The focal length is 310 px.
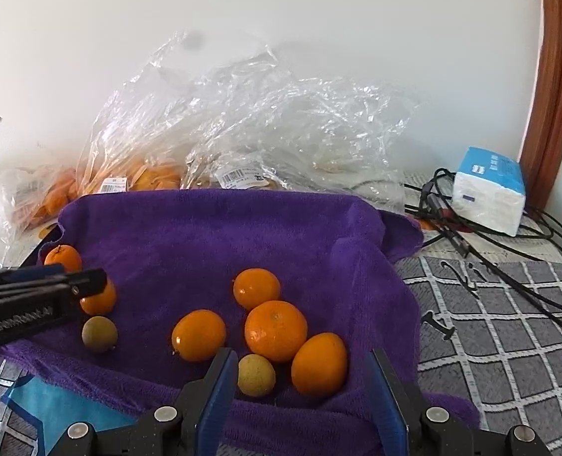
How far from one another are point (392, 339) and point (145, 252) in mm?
234

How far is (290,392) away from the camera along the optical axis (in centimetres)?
16.1

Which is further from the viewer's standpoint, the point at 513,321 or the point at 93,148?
the point at 93,148

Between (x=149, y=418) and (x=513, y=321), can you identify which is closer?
(x=149, y=418)

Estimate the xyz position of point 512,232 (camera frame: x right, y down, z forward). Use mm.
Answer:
(266, -5, 281)

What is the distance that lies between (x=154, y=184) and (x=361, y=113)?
0.253m

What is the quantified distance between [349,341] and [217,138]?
0.970ft

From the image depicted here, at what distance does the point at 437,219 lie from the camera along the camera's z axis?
1.011 feet

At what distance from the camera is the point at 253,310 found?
18.7 centimetres

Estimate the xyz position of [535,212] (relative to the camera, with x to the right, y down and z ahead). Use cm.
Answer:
(40.0, -4.5, 36.6)

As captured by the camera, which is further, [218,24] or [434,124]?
[434,124]

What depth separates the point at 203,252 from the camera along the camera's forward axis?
0.898ft

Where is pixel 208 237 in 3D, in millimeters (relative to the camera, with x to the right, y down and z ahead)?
(-70, 8, 292)

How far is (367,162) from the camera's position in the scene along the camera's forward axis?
1.181 feet

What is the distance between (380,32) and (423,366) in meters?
0.400

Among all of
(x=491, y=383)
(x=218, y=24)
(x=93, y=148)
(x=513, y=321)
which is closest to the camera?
(x=491, y=383)

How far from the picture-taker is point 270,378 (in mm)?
155

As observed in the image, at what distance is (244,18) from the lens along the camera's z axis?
0.340m

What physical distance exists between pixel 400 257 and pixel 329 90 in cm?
19.4

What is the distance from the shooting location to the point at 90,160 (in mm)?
382

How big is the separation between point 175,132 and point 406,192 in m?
0.309

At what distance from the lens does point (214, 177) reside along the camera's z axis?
33.3cm

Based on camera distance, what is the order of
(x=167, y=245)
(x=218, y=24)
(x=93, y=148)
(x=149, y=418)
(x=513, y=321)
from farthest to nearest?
(x=93, y=148) > (x=218, y=24) > (x=167, y=245) > (x=513, y=321) > (x=149, y=418)
